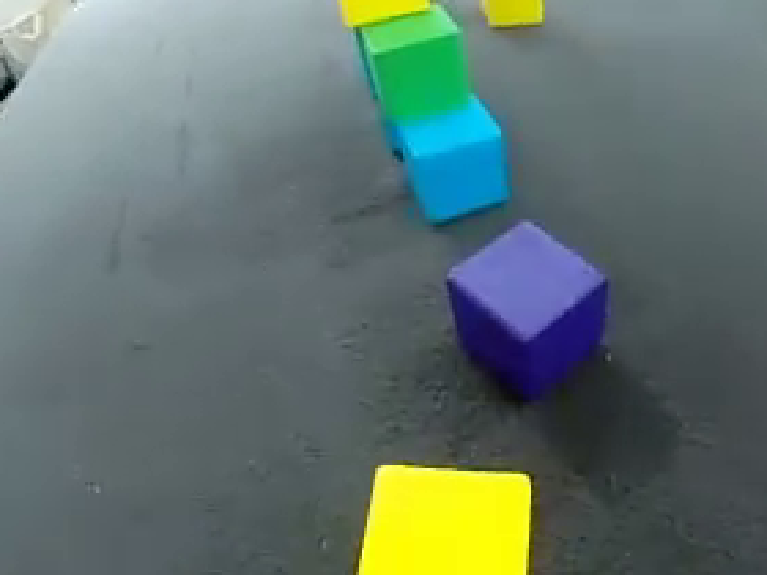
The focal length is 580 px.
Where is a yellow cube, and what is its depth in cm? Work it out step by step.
Location: (447, 532)
Edge pixels: (361, 549), (528, 560)
Size in pixels = √((528 - 361)² + (560 - 549)²) = 167 px
True size ≈ 3.1 cm
Depth = focal length · true size / size in pixels = 580 · 3.1 / 167 = 10.8 cm
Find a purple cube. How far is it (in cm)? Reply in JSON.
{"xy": [527, 299], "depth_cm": 14.2}
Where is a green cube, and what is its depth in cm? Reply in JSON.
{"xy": [417, 53], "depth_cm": 16.4}
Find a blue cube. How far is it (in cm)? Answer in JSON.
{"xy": [453, 149], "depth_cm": 17.6}
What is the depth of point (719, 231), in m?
0.183
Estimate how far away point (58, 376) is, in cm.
19.1
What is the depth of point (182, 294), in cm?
20.2
